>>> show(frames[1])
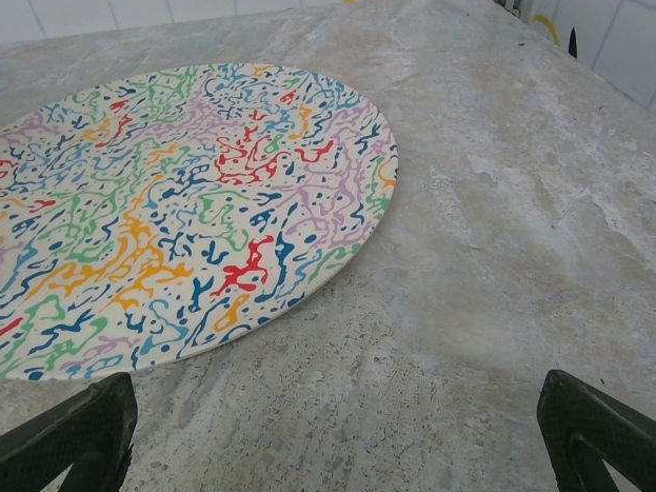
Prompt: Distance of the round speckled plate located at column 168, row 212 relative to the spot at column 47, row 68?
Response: About 0.275 m.

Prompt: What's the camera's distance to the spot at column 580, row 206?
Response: About 0.197 m.

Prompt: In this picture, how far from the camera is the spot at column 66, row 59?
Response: About 0.379 m.

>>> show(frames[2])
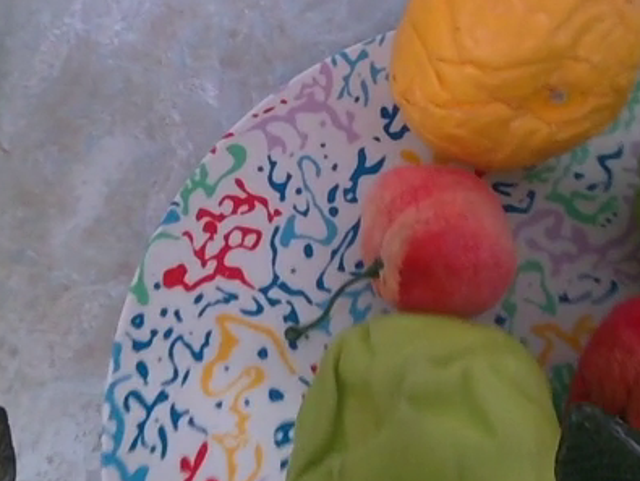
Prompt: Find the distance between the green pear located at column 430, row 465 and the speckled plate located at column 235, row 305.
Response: About 0.087 m.

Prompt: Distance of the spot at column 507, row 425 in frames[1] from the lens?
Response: About 0.129 m.

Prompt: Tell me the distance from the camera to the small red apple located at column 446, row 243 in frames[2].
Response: About 0.152 m.

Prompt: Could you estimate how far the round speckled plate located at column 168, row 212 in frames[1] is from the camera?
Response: About 0.205 m.

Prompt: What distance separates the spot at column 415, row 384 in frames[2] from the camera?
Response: About 0.126 m.

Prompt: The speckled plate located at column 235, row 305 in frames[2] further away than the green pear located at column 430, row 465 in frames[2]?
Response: Yes.

